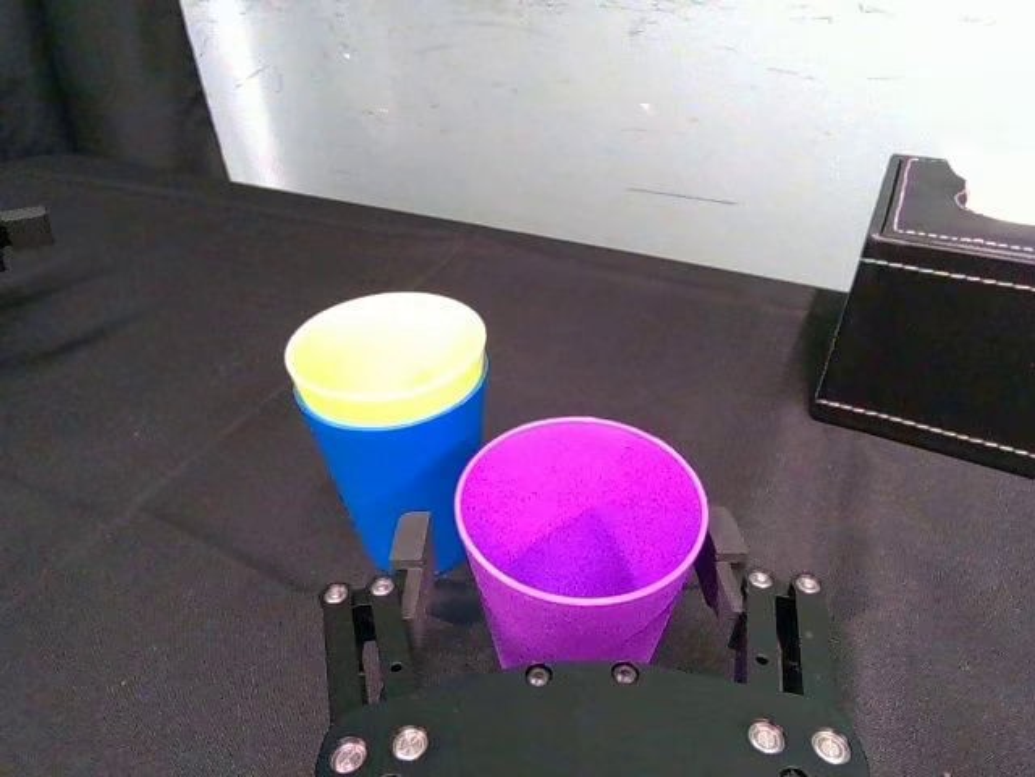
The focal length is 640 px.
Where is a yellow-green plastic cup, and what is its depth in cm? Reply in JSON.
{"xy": [382, 360], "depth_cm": 22.1}
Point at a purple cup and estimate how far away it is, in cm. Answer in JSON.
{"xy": [584, 513], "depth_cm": 20.4}
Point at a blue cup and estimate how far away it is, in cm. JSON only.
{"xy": [390, 470], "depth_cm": 19.8}
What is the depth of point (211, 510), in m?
0.274
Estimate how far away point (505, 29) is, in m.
0.690
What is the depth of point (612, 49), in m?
0.647
